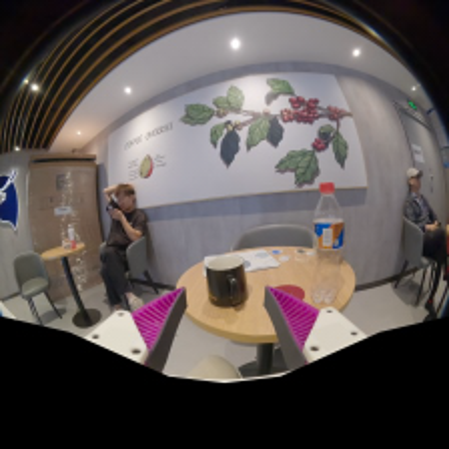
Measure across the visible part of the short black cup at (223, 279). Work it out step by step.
Physical size ≈ 8.4 cm
Edges: (207, 279), (245, 279)
Size in the image = 245 - 207 = 38 px
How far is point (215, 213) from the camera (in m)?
1.652
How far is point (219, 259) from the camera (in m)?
0.419
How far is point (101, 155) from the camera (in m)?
2.067
